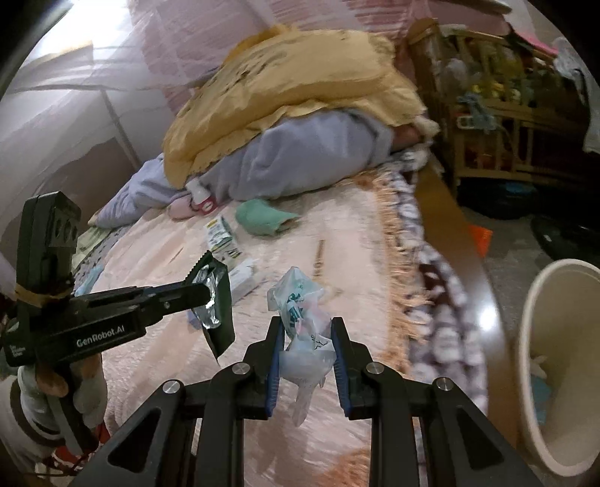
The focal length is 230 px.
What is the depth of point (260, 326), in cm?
25.2
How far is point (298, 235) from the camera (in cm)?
35.1
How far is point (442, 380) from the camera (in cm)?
6.6
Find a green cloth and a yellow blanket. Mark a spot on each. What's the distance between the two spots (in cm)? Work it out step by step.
Green cloth: at (255, 215), depth ≈ 38.2 cm
Yellow blanket: at (296, 73), depth ≈ 31.2 cm
Gap across the image ≈ 27.2 cm
Depth gap = 38.2 - 31.2 = 7.0 cm
Straight-line distance = √(gap across the image² + depth gap²) = √(27.2² + 7.0²) = 28.1 cm
